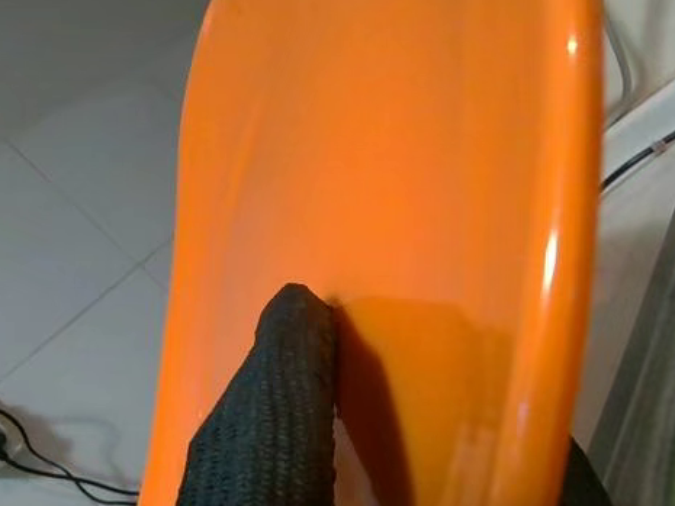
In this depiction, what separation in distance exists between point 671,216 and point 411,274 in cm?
35.9

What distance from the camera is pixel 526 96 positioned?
6.3 centimetres

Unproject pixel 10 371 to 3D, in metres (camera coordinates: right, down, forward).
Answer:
(-0.448, 0.163, 0.780)

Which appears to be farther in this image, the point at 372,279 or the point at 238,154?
the point at 238,154

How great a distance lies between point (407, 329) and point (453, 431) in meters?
0.018

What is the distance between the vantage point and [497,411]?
0.197 feet

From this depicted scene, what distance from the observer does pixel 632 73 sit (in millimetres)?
467

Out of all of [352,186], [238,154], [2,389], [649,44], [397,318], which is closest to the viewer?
[397,318]

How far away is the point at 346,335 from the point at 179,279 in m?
0.143

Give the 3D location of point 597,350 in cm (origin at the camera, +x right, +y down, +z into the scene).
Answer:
(14.6, 5.5, 32.7)

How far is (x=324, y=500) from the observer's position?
2.41 inches

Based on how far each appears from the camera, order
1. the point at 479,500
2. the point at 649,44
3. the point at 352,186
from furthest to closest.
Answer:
the point at 649,44, the point at 352,186, the point at 479,500

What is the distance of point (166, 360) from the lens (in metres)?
0.230

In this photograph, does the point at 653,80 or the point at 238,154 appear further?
the point at 653,80

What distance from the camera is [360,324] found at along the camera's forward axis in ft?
0.311

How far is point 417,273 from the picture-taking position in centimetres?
8.4

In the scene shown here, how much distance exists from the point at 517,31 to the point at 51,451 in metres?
0.848

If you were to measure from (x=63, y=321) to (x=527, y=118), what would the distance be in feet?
2.895

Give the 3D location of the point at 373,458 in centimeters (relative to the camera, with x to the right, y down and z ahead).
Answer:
(0.5, 2.9, 8.2)

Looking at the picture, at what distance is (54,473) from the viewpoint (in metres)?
0.744

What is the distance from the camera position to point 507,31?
0.068 metres

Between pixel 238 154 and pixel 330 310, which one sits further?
pixel 238 154
